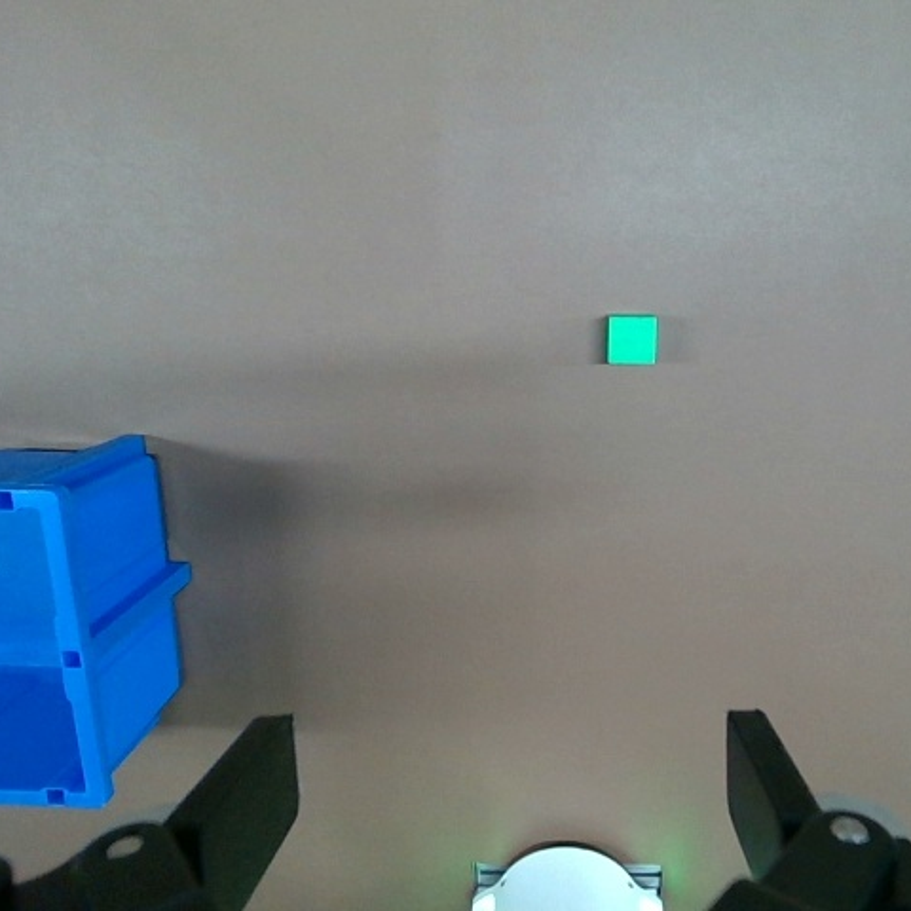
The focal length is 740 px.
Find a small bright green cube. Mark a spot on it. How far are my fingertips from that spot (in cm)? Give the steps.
Where the fingertips would meet: at (512, 725), depth ≈ 16.4 cm
Small bright green cube: at (629, 331), depth ≈ 56.3 cm
Ahead = object depth - fingertip depth = 56.3 - 16.4 = 39.9 cm
Right of the fingertips ≈ 6.3 cm
Down from the fingertips ≈ -15.7 cm
Straight-line distance = sqrt(ahead^2 + right^2 + down^2) = sqrt(39.9^2 + 6.3^2 + (-15.7)^2) = 43.3 cm
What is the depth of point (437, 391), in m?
0.599
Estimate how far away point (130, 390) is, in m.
0.608
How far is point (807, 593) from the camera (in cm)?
63.5
